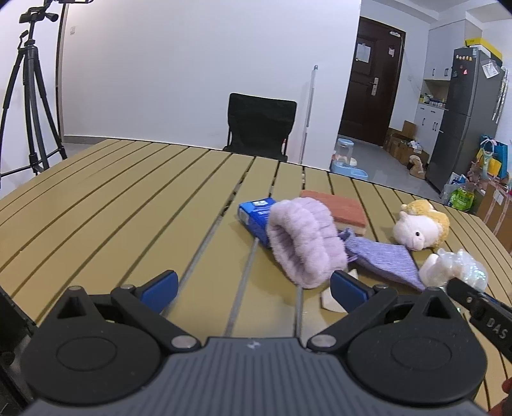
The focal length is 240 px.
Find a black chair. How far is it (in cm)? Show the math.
Pixel: (259, 125)
Opposite edges: (227, 122), (291, 131)
Size in pixels = √((291 − 227)² + (131 − 122)²) = 65 px
Physical size ≈ 34.4 cm
Distance from the camera = focal length × physical size / size in pixels = 240 × 34.4 / 65 = 127.0 cm
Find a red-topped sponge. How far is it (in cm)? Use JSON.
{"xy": [342, 208], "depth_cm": 33.2}
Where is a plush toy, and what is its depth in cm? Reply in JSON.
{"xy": [419, 229], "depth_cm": 29.5}
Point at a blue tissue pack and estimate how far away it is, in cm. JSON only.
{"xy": [254, 213], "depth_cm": 30.6}
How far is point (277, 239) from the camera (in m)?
0.26
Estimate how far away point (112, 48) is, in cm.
148.8
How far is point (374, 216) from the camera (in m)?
0.40
